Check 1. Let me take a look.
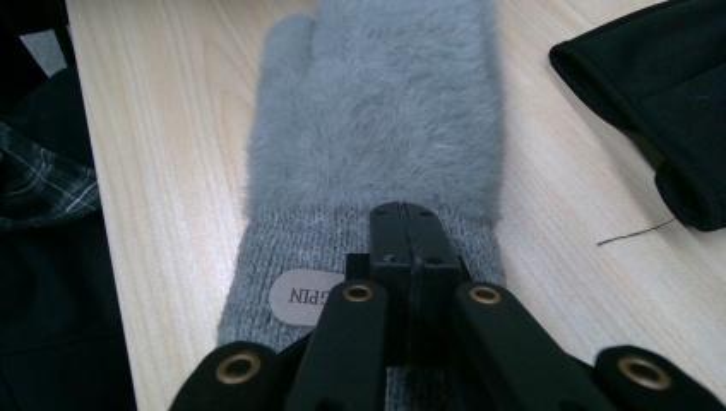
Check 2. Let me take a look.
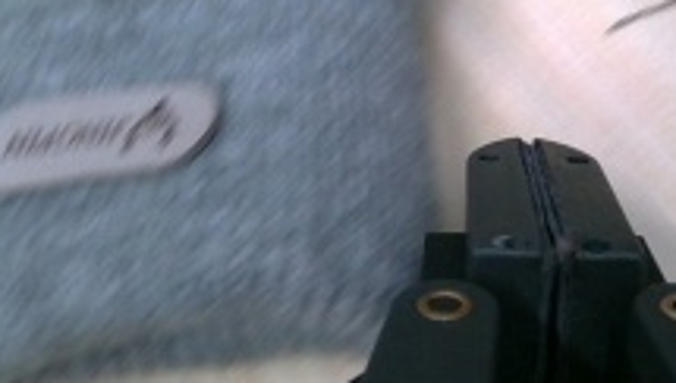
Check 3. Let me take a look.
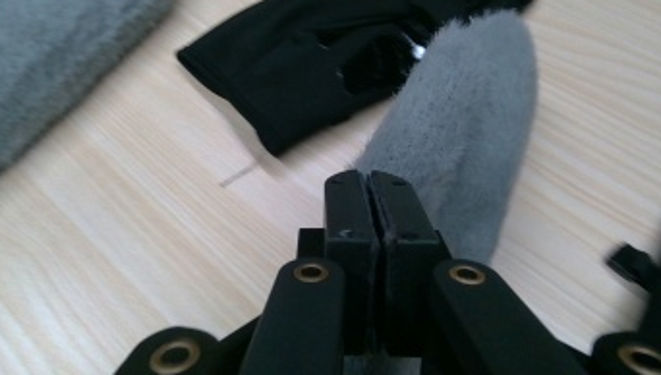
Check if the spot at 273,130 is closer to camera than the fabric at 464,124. No.
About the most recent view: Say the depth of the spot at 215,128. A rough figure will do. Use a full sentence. From where the picture was taken, the spot at 215,128 is about 211 mm away.
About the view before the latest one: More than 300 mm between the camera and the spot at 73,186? No.
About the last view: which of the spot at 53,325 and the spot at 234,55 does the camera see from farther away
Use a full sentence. Of the spot at 53,325 and the spot at 234,55, the more distant from the viewpoint is the spot at 234,55.
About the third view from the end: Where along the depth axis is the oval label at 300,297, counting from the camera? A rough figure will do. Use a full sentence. The picture puts the oval label at 300,297 at a depth of 91 mm.
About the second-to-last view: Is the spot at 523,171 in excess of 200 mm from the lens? No.
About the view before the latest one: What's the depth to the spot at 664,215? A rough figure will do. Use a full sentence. The spot at 664,215 is at a depth of 114 mm.
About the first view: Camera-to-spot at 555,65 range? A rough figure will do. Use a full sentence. The distance between the lens and the spot at 555,65 is 156 mm.
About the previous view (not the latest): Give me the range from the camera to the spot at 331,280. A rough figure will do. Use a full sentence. Seen from the camera, the spot at 331,280 lies at a depth of 102 mm.
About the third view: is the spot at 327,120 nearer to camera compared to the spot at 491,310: No.
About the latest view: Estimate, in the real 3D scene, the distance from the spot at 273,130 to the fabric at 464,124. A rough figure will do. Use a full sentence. The Euclidean distance from the spot at 273,130 to the fabric at 464,124 measures 91 mm.
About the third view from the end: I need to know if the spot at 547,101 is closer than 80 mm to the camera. No.
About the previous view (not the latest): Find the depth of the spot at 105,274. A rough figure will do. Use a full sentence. The estimated depth of the spot at 105,274 from the camera is 107 mm.
